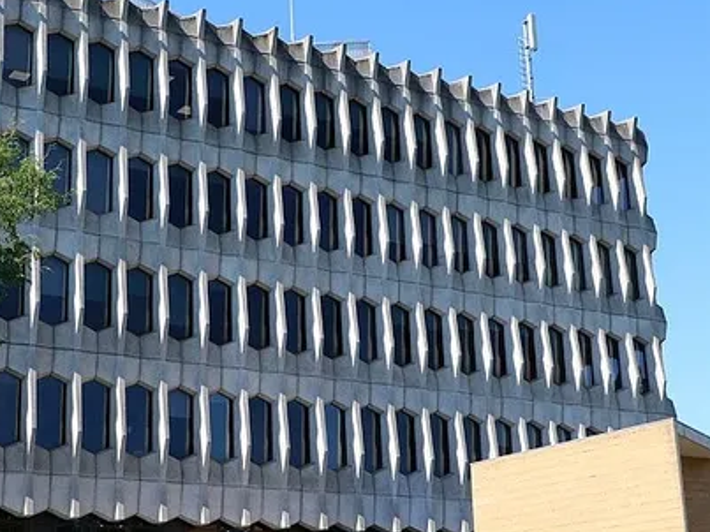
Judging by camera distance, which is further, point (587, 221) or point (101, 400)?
point (587, 221)

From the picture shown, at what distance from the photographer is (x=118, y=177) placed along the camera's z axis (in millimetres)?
39910

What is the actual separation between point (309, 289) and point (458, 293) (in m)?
6.41

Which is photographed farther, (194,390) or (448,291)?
(448,291)

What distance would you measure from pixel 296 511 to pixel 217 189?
10.1 m

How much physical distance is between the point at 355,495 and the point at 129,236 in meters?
10.6

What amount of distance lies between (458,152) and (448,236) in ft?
12.2

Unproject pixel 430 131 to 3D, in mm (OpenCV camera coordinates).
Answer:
(2647, -4734, 48802)

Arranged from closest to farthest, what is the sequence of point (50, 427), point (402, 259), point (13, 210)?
point (13, 210), point (50, 427), point (402, 259)

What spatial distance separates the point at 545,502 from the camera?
37.5 m

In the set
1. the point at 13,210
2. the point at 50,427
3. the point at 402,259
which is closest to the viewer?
the point at 13,210

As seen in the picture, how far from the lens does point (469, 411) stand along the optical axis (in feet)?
152

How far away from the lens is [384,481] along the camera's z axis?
43284 mm

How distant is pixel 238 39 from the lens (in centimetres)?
4410

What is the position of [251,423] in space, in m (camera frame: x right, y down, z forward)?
(-3.06, 4.65, 40.60)

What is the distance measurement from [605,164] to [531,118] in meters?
3.98

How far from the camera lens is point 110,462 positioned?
37324mm

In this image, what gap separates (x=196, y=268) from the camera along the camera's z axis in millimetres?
40887

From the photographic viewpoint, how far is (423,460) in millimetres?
44475

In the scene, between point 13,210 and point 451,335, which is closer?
point 13,210

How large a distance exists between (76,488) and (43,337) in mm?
4179

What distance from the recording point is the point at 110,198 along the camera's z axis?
130ft

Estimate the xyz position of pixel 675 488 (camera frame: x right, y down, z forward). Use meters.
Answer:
(7.67, 5.35, 33.79)
